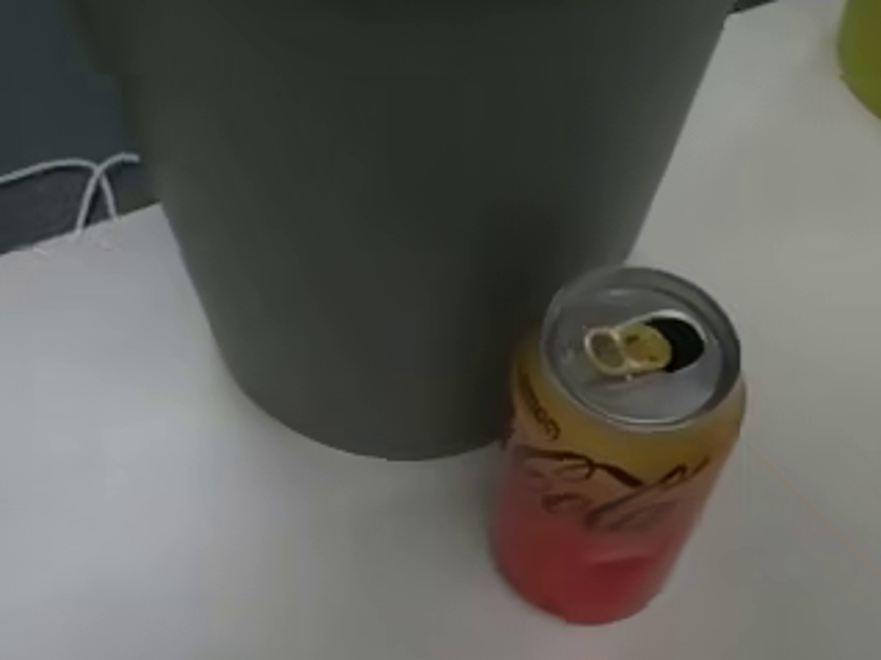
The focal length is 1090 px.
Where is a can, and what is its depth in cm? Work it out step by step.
Pixel: (622, 412)
Edge pixels: (513, 396), (709, 491)
Size in the image = √((709 − 513)² + (491 − 396)²) = 218 px
Physical size ≈ 6.0 cm
Depth = focal length × physical size / size in the image = 1090 × 6.0 / 218 = 30.0 cm
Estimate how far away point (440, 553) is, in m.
0.382
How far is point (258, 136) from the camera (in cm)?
25.7
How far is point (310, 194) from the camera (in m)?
0.272
